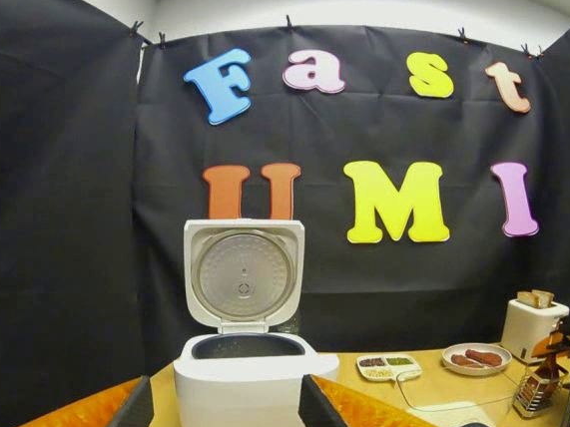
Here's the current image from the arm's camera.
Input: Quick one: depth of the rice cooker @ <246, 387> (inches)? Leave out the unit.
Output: 12.7
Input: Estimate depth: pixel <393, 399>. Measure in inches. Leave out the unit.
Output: 20.6
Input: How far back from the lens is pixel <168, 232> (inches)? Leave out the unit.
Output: 39.2
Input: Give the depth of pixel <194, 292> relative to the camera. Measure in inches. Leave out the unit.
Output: 22.6
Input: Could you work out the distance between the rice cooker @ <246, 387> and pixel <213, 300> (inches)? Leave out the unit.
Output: 11.1
